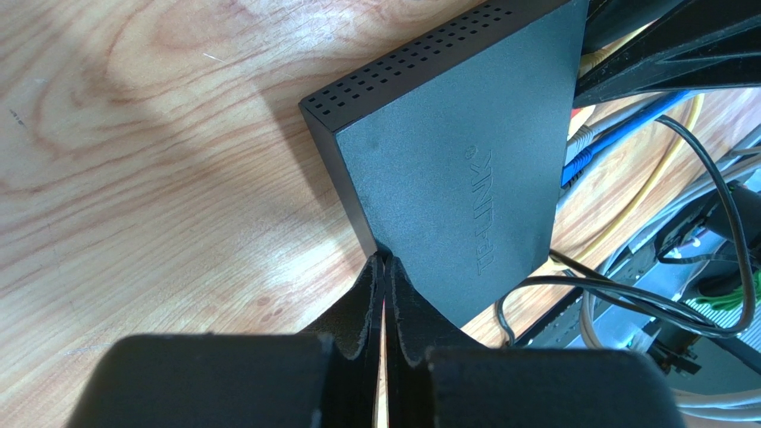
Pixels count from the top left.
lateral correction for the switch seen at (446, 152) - right
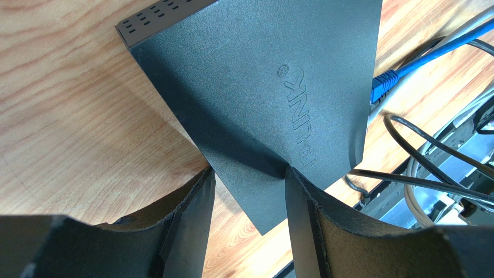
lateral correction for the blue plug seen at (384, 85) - right
